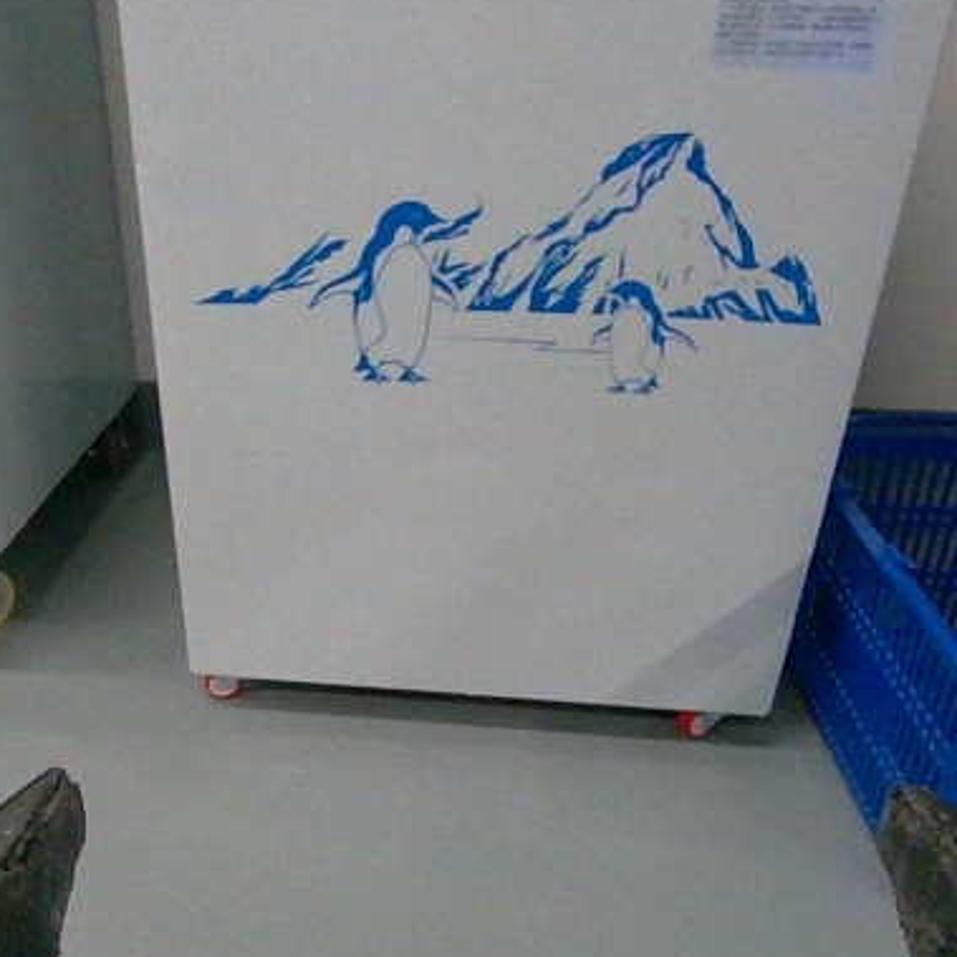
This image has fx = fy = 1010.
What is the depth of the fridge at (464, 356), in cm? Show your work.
Real size ≈ 49.4 cm
Opposite edges: (157, 356), (862, 356)
Apparent size = 862 − 157 = 705 px
Distance from the camera = focal length × real size / apparent size = 1010 × 49.4 / 705 = 70.8 cm
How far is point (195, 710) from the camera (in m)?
0.914
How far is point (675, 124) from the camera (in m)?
0.607
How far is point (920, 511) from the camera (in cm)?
98.4
